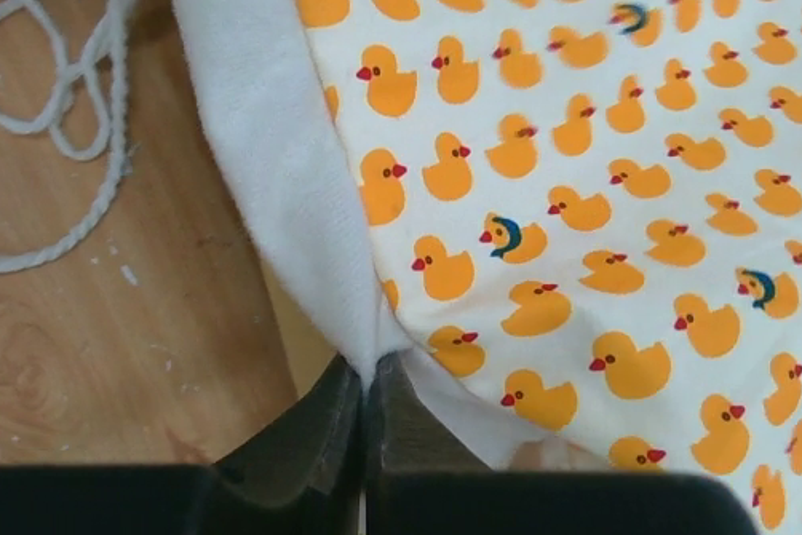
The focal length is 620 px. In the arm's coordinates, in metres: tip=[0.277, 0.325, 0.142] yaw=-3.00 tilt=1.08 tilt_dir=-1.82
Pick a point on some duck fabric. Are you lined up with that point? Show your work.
Duck fabric: pixel (609, 189)
Going straight down, the gripper lands at: (369, 361)
Offset right in the picture: about 0.059 m
Offset up in the picture: about 0.045 m
Picture right, in the arm's axes = (cos(yaw), sin(yaw)) = (cos(-3.00), sin(-3.00)) = (-0.990, -0.141)
Picture up, in the arm's axes = (-sin(yaw), cos(yaw)) = (0.141, -0.990)
Move = offset right * picture right + offset up * picture up = 0.059 * (-0.990, -0.141) + 0.045 * (0.141, -0.990) = (-0.052, -0.053) m
Goal = tip + move = (0.277, 0.325) + (-0.052, -0.053) = (0.225, 0.272) m
Distance to move = sqrt((-0.052)^2 + (-0.053)^2) = 0.074 m
Lined up (within 0.02 m)? 0.074 >= 0.02, so no
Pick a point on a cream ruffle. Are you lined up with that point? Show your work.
Cream ruffle: pixel (281, 206)
Going straight down, the gripper lands at: (369, 361)
Offset right in the picture: about -0.025 m
Offset up in the picture: about 0.034 m
Picture right, in the arm's axes = (cos(yaw), sin(yaw)) = (cos(-3.00), sin(-3.00)) = (-0.990, -0.141)
Picture up, in the arm's axes = (-sin(yaw), cos(yaw)) = (0.141, -0.990)
Move = offset right * picture right + offset up * picture up = -0.025 * (-0.990, -0.141) + 0.034 * (0.141, -0.990) = (0.030, -0.030) m
Goal = tip + move = (0.277, 0.325) + (0.030, -0.030) = (0.307, 0.295) m
Distance to move = sqrt(0.030^2 + (-0.030)^2) = 0.042 m
Lined up (within 0.02 m)? 0.042 >= 0.02, so no
